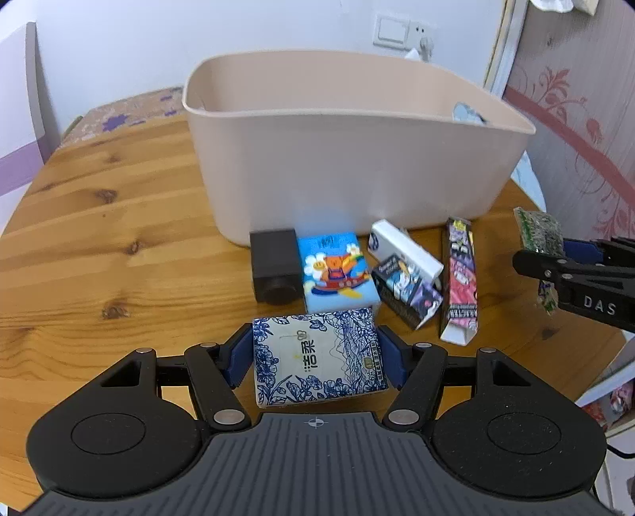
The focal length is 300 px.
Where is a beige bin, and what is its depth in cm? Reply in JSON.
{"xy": [357, 158], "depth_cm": 17.0}
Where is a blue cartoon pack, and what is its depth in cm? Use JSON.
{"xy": [335, 272], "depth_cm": 19.8}
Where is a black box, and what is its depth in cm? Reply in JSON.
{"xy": [276, 266], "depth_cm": 18.7}
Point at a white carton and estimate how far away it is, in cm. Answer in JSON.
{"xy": [407, 248], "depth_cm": 20.7}
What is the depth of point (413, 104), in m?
0.343
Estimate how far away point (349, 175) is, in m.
0.180
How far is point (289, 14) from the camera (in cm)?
46.3
